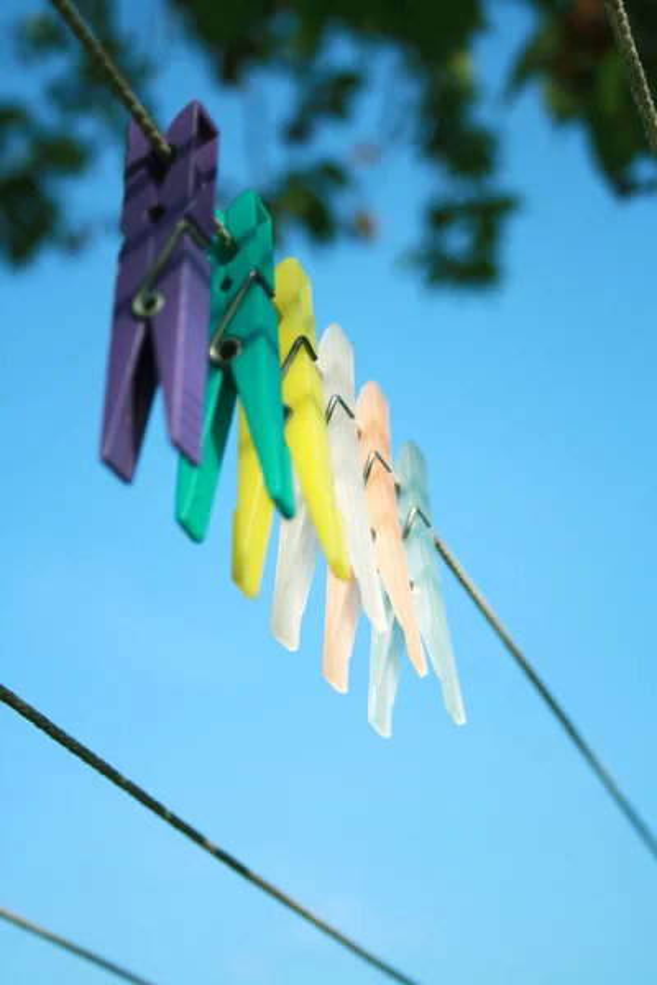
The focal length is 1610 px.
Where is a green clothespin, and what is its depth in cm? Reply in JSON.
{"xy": [238, 366], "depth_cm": 32.3}
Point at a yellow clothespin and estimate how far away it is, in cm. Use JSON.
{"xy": [296, 439], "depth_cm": 34.8}
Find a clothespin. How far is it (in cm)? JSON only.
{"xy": [163, 293], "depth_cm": 30.6}
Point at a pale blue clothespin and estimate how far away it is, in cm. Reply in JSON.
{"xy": [421, 596], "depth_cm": 41.9}
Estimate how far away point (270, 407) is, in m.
0.32
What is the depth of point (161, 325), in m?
0.30
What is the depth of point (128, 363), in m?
0.30
